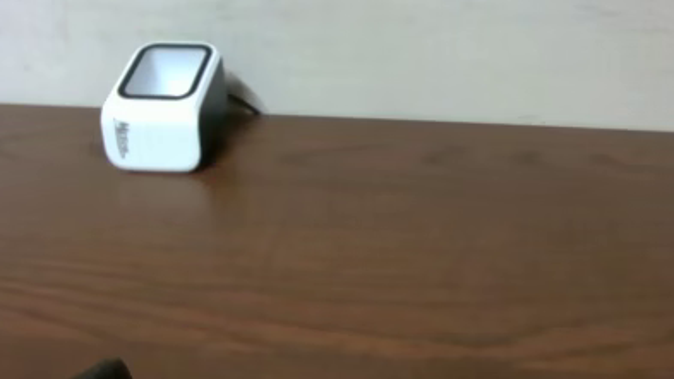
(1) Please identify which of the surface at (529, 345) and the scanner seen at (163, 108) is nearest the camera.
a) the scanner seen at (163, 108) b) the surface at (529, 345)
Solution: b)
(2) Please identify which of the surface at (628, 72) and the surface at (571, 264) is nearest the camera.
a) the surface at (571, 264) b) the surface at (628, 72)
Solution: a)
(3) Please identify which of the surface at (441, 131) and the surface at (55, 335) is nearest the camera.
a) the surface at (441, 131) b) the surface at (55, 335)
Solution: b)
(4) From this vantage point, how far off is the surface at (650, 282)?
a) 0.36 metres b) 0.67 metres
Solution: a)
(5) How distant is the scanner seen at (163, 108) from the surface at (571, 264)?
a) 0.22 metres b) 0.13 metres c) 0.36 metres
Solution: c)
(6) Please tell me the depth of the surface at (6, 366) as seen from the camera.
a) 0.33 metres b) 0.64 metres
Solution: a)
